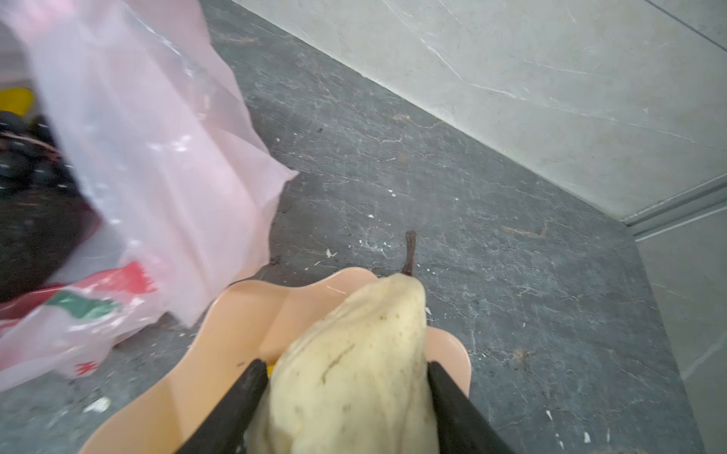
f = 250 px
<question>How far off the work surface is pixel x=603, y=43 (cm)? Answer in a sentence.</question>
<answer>It's 17.4 cm up.</answer>
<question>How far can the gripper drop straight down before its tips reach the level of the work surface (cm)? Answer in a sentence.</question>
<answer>The drop is 15.1 cm.</answer>
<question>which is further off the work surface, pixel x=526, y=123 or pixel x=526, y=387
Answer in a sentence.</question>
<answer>Pixel x=526, y=123 is higher.</answer>
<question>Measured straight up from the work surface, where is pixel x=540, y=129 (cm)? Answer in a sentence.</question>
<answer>It's 5.3 cm up.</answer>
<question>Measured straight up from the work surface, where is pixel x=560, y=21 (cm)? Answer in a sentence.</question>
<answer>It's 17.2 cm up.</answer>
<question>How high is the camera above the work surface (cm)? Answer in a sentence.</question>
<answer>It's 25.4 cm up.</answer>
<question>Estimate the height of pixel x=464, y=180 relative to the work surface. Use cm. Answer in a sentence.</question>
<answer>It's 0.0 cm up.</answer>
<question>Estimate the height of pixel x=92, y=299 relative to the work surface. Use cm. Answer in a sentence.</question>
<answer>It's 7.8 cm up.</answer>
